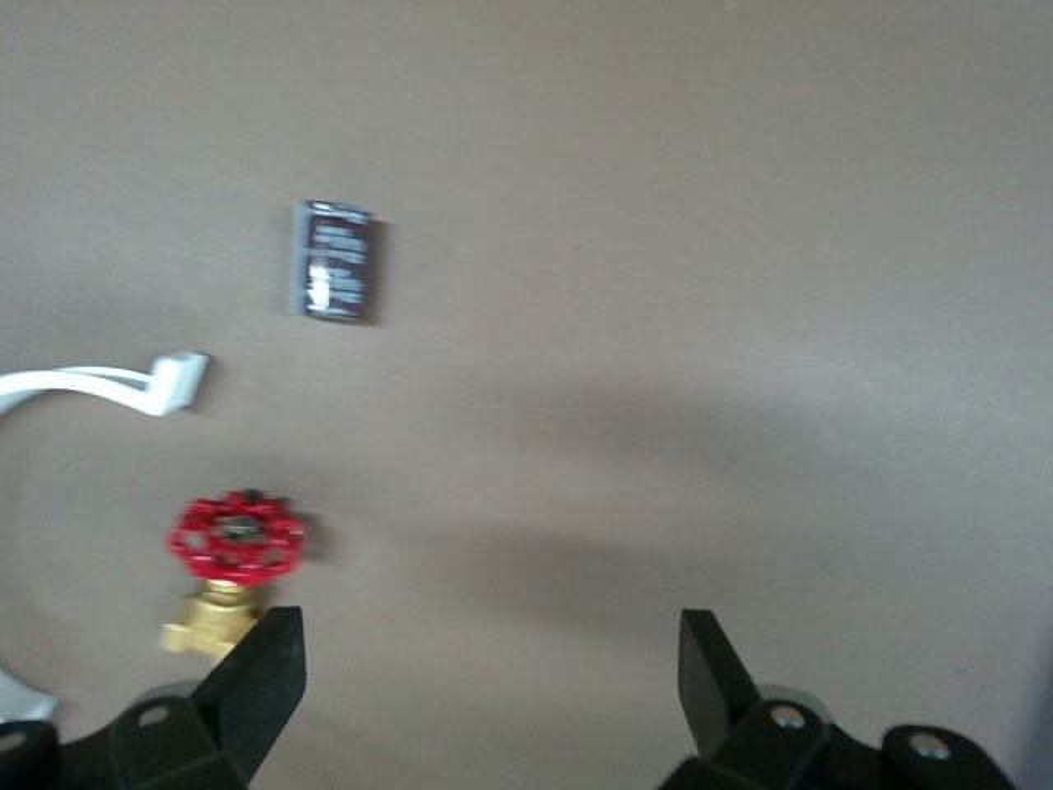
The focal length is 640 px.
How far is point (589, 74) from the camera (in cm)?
28.3
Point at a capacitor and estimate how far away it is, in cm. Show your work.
Position in the image: (338, 260)
Opposite edges: (330, 319), (335, 203)
Size in pixels = sqrt((335 - 330)^2 + (319 - 203)^2) = 116 px
Real size: about 4.7 cm
Depth = focal length * real size / size in pixels = 640 * 4.7 / 116 = 25.9 cm
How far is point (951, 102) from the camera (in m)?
0.292
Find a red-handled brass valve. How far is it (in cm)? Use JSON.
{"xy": [236, 539], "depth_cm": 25.6}
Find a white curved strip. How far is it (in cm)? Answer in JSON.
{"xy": [99, 385], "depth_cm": 25.9}
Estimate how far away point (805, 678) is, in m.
0.312
